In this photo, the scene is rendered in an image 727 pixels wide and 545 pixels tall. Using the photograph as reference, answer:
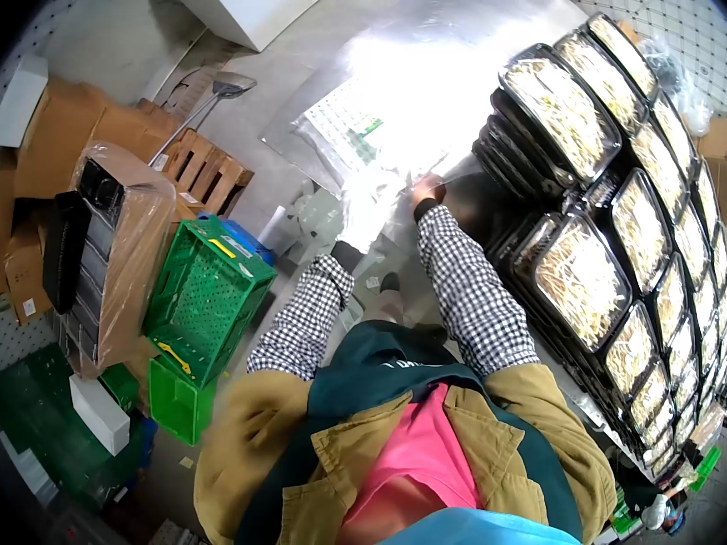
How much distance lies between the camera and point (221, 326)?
3.819ft

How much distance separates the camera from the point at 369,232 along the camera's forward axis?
1.426 ft

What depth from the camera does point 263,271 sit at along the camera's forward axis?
1.000 meters

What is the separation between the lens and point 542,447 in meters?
0.162

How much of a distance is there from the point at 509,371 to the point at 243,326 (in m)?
1.064

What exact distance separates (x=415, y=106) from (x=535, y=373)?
0.548 metres

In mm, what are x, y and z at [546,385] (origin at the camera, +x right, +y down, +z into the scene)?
(181, 113, 221)

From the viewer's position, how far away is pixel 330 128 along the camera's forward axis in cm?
55.0

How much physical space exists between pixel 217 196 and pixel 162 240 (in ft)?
1.768

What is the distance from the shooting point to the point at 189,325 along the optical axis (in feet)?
3.872

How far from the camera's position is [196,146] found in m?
1.243

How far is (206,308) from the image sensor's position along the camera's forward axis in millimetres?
1160

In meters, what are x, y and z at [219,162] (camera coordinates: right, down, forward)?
(-0.762, -0.574, 1.255)

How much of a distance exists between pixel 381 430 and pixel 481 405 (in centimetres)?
9.5

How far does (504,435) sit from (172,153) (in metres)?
1.823

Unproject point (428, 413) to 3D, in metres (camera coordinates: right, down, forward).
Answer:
(0.060, 0.134, 0.237)

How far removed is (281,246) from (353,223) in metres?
1.064

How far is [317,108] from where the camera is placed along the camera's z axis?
1.777 ft
